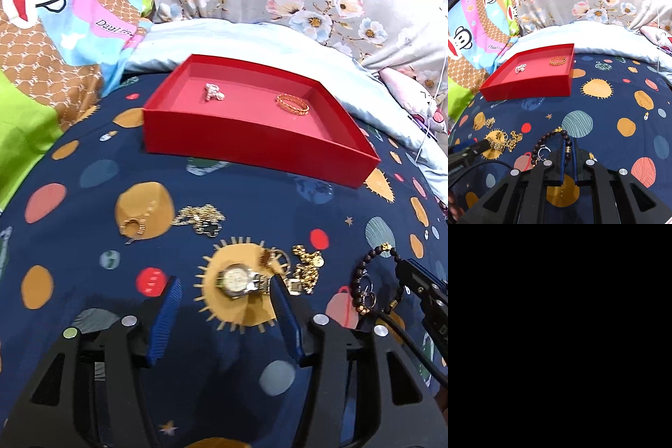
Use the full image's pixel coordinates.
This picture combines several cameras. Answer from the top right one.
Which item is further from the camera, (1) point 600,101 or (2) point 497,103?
(2) point 497,103

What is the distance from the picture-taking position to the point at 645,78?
22.2 cm

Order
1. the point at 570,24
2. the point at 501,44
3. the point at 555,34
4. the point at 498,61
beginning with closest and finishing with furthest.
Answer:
the point at 498,61, the point at 501,44, the point at 555,34, the point at 570,24

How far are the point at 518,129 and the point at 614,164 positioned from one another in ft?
0.529

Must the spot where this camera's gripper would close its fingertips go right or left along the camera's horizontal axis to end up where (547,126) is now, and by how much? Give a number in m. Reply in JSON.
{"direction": "left", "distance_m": 0.033}

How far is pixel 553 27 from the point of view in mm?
804

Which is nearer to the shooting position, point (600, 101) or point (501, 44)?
point (600, 101)

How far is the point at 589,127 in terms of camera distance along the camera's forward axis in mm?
158

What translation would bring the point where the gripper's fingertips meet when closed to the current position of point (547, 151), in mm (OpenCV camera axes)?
(-31, 14, 17)

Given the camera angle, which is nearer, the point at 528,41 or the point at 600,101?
the point at 600,101

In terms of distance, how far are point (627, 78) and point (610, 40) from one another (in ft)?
1.020

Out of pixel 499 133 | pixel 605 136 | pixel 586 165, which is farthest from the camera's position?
pixel 499 133

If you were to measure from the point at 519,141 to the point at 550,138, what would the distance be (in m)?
0.054

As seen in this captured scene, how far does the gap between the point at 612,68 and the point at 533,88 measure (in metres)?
0.224

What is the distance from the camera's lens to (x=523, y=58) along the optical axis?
1.248ft

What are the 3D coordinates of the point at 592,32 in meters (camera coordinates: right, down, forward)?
(0.215, -0.566, 0.568)

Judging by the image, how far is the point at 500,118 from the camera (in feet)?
0.665

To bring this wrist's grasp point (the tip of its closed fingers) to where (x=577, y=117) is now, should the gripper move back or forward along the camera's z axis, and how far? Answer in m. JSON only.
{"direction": "forward", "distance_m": 0.045}

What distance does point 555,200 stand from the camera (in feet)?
0.321

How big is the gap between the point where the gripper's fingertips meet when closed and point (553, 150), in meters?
0.030

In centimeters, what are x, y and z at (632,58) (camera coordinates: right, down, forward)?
(27.0, -21.2, 30.2)

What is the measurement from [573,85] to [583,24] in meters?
0.944

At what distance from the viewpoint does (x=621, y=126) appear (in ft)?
0.481

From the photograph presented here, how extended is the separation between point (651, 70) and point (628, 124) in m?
0.293

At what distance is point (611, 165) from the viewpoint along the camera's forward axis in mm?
114

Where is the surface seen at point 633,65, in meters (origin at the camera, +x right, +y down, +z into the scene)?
(0.243, -0.161, 0.275)

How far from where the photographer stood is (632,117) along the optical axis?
0.153 m
